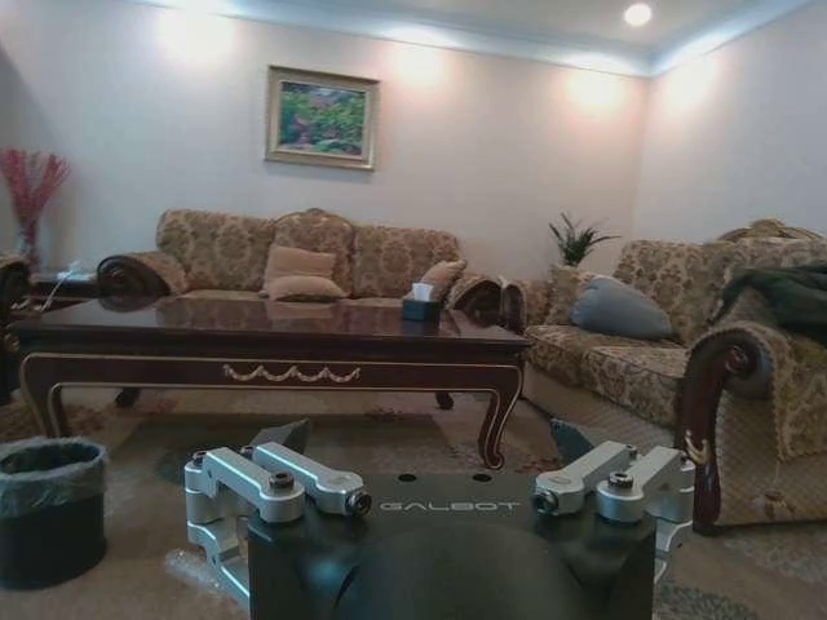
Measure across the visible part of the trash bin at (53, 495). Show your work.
Physical span ~ 34.1 cm
Endpoints: (53, 439), (53, 584)
Span in pixels = 584 - 439 = 145 px
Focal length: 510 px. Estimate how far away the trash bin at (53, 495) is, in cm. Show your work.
Distance from the camera = focal length * physical span / span in pixels = 510 * 34.1 / 145 = 119.9 cm
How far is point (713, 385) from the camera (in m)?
1.507
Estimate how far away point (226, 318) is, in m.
1.860
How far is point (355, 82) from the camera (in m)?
3.671
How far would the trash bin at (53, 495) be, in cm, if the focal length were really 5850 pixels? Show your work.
Distance from the camera = focal length * physical span / span in pixels = 5850 * 34.1 / 145 = 1375.8 cm
